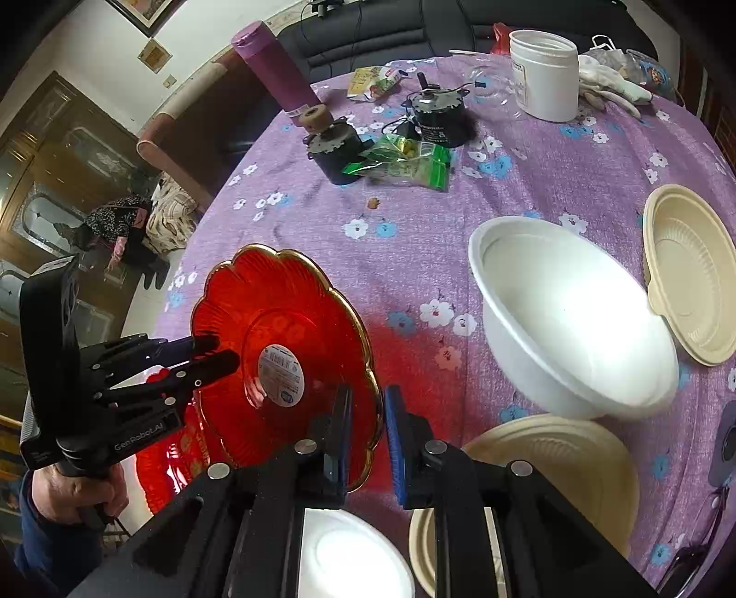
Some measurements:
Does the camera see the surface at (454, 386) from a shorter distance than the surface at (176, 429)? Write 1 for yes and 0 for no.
0

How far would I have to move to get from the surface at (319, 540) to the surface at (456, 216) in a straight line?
31.6 cm.

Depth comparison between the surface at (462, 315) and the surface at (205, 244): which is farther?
The surface at (205, 244).

